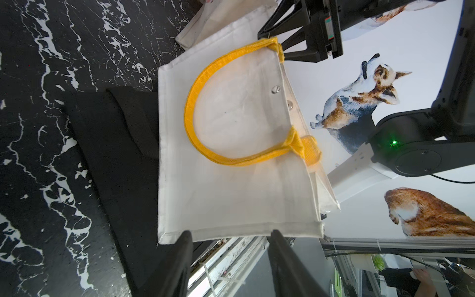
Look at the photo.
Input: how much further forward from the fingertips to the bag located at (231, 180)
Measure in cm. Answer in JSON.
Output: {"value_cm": 10.3}
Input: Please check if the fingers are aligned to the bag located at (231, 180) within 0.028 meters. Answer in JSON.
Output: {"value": false}
